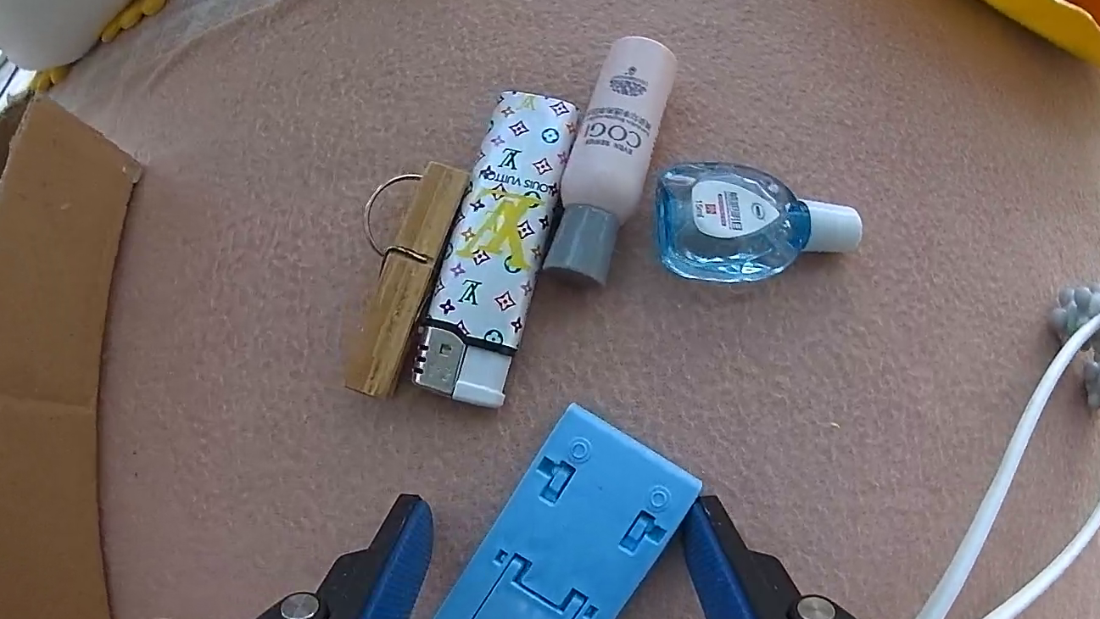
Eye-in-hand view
Comparing the patterned lighter with the wooden clip, the longer one in reality is the patterned lighter.
Since the wooden clip won't move, the pink bottle must go to the left in the image to meet it.
Along the image's vertical axis, the patterned lighter is displaced from the pink bottle in this direction: down.
Sliding the pink bottle over to the wooden clip would move it in the image in this vertical direction: down.
